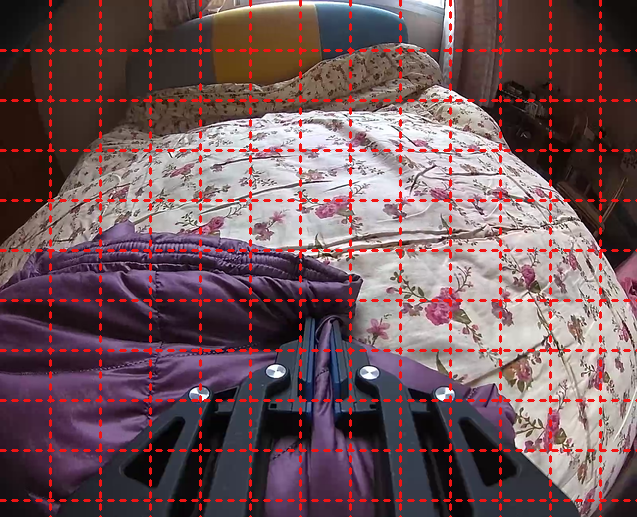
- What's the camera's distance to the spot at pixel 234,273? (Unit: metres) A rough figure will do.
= 0.12
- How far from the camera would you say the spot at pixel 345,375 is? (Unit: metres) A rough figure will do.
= 0.08
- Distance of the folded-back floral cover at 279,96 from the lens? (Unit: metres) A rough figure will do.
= 0.69
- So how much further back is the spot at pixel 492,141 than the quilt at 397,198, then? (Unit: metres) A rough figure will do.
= 0.13
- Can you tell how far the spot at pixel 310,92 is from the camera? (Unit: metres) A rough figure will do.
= 0.72
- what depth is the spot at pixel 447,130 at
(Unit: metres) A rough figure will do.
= 0.33
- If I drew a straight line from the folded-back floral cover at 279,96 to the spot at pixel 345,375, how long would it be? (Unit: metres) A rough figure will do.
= 0.88
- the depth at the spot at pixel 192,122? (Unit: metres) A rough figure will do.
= 0.72
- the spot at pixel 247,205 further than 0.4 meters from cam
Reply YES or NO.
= NO
